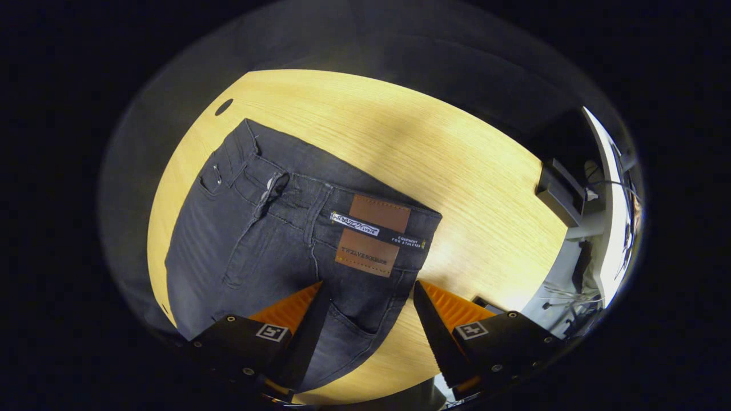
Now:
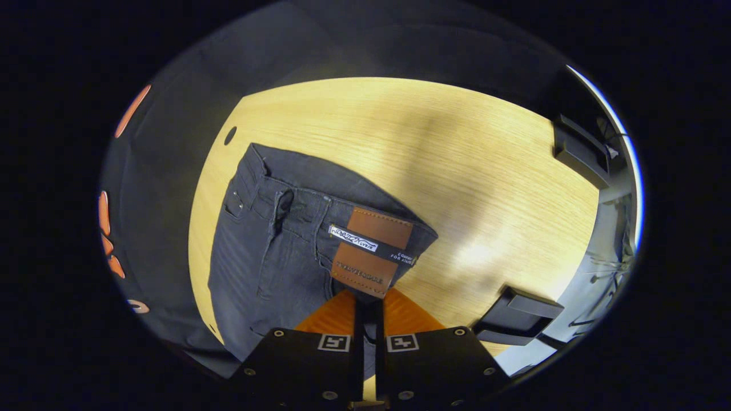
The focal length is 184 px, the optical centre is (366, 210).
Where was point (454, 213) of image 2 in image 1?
[441, 227]
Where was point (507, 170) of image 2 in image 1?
[494, 197]
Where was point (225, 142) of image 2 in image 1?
[216, 113]
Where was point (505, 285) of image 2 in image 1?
[476, 296]
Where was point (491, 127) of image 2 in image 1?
[489, 156]
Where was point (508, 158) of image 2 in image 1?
[496, 186]
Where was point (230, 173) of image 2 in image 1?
[214, 145]
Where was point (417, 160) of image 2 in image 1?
[416, 172]
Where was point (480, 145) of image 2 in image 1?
[475, 170]
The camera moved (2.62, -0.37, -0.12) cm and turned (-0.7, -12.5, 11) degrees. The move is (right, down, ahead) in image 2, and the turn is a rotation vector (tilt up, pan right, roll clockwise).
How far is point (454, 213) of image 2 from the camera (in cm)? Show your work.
In image 1: (441, 227)
Lens distortion: too large to triangulate
Estimated depth ≈ 12.6 cm
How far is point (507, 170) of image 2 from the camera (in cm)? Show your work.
In image 1: (494, 197)
Lens distortion: too large to triangulate
Estimated depth ≈ 11.2 cm
